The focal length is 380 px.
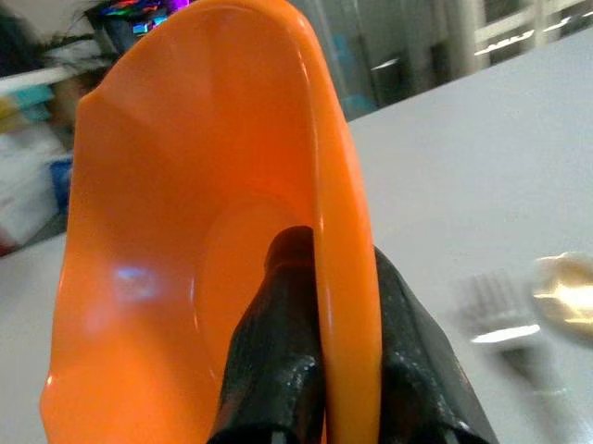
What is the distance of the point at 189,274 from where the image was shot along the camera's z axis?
17.5 centimetres

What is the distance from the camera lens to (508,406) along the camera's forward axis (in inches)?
7.04

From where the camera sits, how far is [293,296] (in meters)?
0.064

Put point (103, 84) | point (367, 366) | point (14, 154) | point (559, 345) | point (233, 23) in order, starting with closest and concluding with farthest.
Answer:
point (367, 366) → point (233, 23) → point (103, 84) → point (559, 345) → point (14, 154)

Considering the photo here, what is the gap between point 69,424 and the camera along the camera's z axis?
158 mm

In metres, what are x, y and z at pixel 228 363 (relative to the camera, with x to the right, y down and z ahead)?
(-0.011, 0.023, 0.060)

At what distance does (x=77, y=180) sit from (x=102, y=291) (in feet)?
0.177

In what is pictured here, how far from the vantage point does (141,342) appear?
175mm

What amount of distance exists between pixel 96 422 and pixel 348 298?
158mm

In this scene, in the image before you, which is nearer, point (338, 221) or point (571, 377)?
point (338, 221)

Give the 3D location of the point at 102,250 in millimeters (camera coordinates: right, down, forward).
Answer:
(-93, 16, 179)

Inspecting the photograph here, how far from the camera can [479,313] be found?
0.726 ft

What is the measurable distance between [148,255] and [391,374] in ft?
0.487

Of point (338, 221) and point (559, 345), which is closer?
point (338, 221)

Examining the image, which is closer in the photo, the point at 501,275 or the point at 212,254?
the point at 212,254

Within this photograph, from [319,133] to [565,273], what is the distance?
8.88 inches

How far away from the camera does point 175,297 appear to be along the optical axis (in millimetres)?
177

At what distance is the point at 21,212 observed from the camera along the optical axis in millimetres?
830

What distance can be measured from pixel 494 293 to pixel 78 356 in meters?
0.228

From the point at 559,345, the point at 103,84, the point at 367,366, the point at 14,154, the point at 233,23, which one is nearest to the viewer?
the point at 367,366

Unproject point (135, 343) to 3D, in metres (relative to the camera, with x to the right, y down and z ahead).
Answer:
(-0.075, 0.059, 0.175)

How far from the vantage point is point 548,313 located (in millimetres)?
207

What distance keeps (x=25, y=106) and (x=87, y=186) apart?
0.913 meters
